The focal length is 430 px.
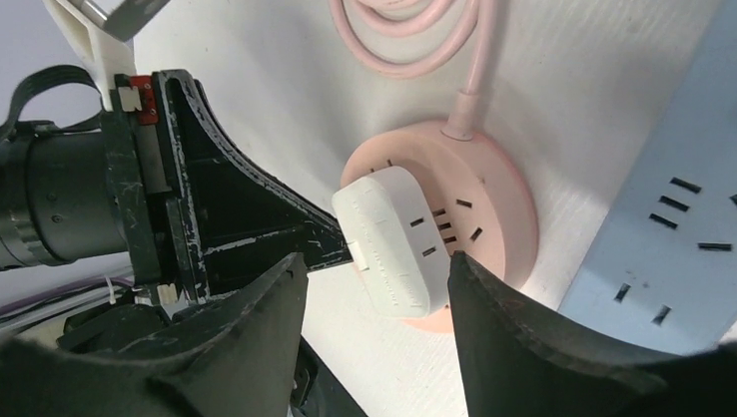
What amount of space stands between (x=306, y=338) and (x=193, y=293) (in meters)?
0.192

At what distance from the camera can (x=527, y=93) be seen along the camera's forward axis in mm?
167

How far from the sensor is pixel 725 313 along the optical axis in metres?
0.119

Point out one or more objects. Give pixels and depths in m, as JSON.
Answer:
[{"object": "plug", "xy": [391, 240], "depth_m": 0.171}, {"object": "socket", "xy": [501, 200], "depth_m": 0.166}]

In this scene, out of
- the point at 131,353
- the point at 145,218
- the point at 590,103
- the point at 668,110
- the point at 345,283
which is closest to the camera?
the point at 131,353

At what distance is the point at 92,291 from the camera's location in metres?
0.666

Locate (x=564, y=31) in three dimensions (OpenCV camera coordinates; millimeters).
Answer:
(69, -63, 151)

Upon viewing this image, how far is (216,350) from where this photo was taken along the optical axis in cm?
7.0

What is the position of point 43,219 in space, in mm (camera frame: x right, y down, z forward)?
(-127, 4, 172)

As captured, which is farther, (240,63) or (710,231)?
(240,63)

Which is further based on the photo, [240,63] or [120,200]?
[240,63]

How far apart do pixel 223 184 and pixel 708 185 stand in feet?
0.572

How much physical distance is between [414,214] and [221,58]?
0.729 ft

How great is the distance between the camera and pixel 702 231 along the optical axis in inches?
4.59

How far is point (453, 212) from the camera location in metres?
0.174

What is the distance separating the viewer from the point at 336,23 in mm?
224

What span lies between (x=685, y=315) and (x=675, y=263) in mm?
17

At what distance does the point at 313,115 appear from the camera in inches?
10.23
